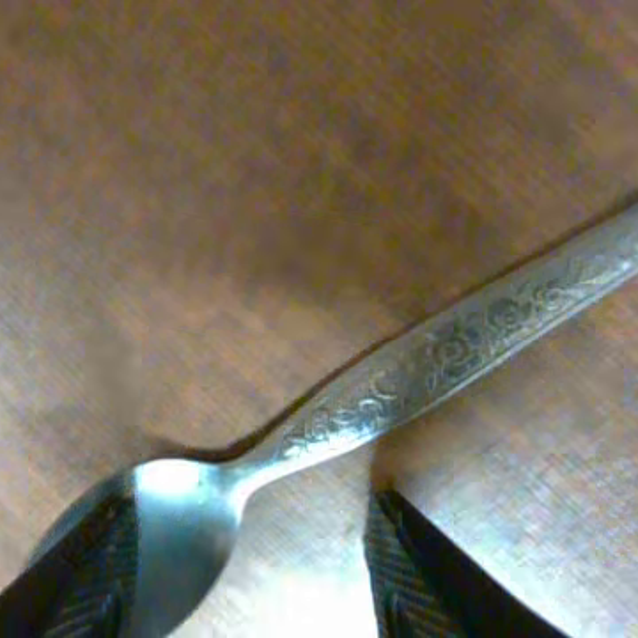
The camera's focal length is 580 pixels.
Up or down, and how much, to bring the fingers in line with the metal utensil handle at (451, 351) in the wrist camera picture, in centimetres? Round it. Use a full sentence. The vertical component of the metal utensil handle at (451, 351)'s offset from the gripper axis, in the wrist image, is 4 centimetres up.
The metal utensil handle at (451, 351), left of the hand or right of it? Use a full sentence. With respect to the fingers, the metal utensil handle at (451, 351) is located on the right.
